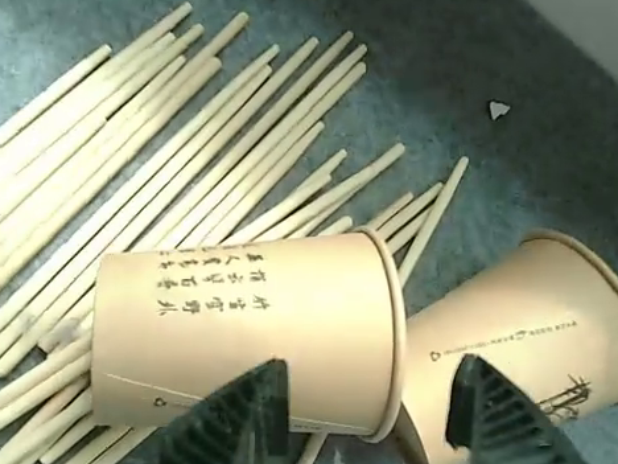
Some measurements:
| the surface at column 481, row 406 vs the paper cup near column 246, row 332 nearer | surface at column 481, row 406 |
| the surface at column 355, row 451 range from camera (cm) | 23.1 |
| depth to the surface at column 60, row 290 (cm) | 21.9 |
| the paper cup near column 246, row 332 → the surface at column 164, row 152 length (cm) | 9.7 |
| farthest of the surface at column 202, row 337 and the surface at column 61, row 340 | surface at column 61, row 340 |
